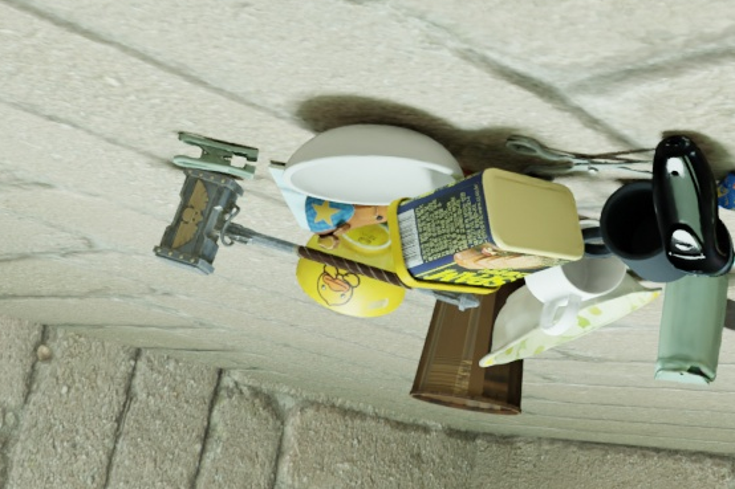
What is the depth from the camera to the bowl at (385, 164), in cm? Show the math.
Edge pixels: (284, 167), (461, 167)
Real span across the line of sight ≈ 14.7 cm
Span in the image = 461 - 284 = 177 px
Focal length ≈ 1220 px
Distance = focal length * real span / span in the image = 1220 * 14.7 / 177 = 101.3 cm
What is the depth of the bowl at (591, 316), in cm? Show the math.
Edge pixels: (481, 359), (659, 292)
Real span across the line of sight ≈ 21.0 cm
Span in the image = sqrt((659 - 481)^2 + (359 - 292)^2) = 190 px
Distance = focal length * real span / span in the image = 1220 * 21.0 / 190 = 134.8 cm
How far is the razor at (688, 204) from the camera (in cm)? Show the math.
Edge pixels: (668, 135), (705, 275)
Real span across the line of sight ≈ 11.4 cm
Span in the image = sqrt((705 - 668)^2 + (275 - 135)^2) = 145 px
Distance = focal length * real span / span in the image = 1220 * 11.4 / 145 = 95.9 cm
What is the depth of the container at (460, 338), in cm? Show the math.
Edge pixels: (510, 282), (510, 414)
Real span across the line of sight ≈ 15.6 cm
Span in the image = 414 - 282 = 132 px
Distance = focal length * real span / span in the image = 1220 * 15.6 / 132 = 144.2 cm
